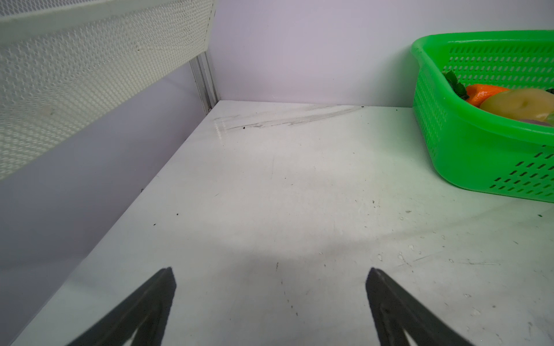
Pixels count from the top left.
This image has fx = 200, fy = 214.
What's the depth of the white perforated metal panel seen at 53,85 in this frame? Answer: 0.095 m.
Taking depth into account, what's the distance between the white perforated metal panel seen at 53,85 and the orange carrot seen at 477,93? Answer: 0.478 m.
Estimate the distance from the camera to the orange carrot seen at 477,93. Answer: 0.301 m.
